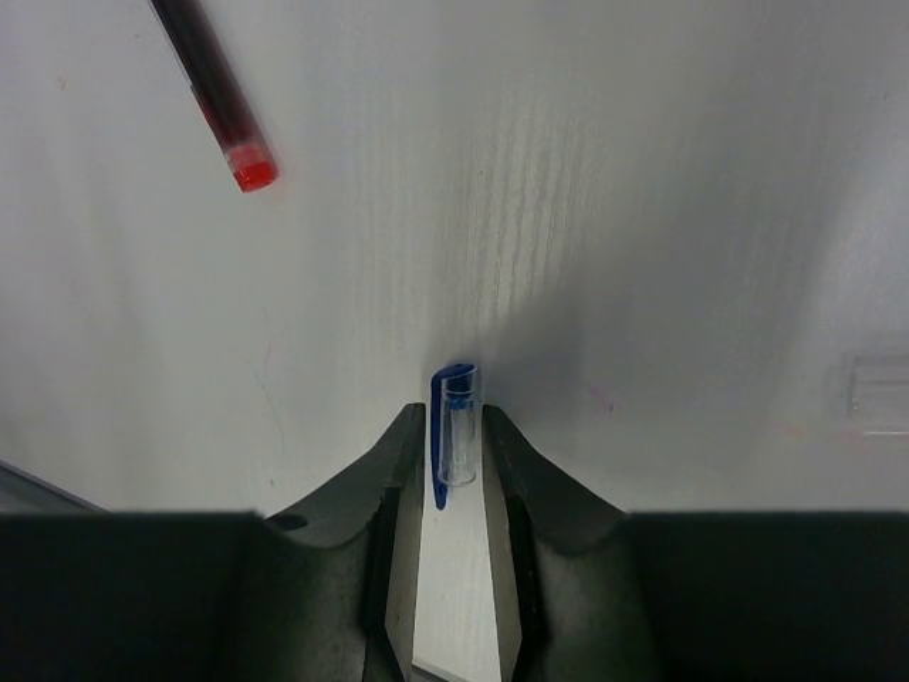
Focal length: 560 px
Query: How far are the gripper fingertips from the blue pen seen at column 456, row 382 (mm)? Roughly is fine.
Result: 11
